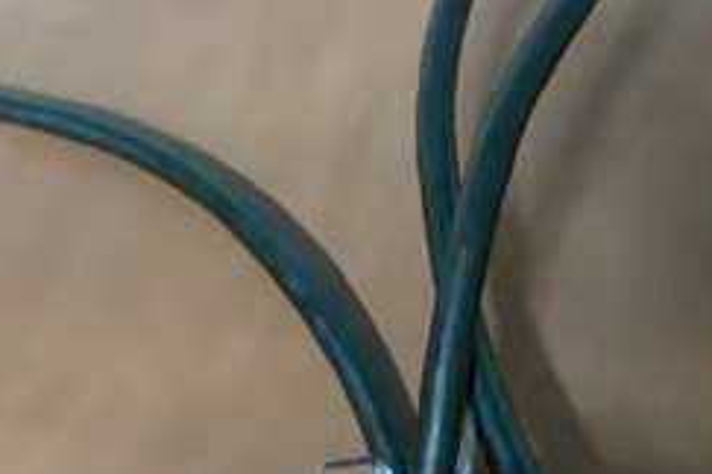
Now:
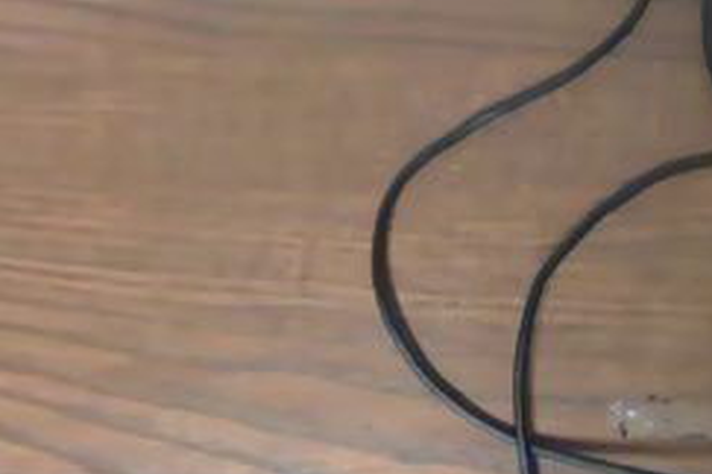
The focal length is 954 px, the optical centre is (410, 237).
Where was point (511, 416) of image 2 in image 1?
out of view
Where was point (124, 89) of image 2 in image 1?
out of view
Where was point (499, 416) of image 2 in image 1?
out of view
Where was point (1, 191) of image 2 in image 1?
out of view
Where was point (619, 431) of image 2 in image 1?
out of view
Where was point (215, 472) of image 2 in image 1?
out of view
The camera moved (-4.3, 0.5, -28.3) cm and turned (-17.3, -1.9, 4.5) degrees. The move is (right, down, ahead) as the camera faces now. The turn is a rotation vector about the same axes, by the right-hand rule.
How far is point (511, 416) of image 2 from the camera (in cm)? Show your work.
Match in image 1: out of view, so can't triangulate
Depth by eye ~ 37.7 cm
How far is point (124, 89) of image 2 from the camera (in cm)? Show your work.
Match in image 1: out of view, so can't triangulate
Depth by eye ~ 43.1 cm
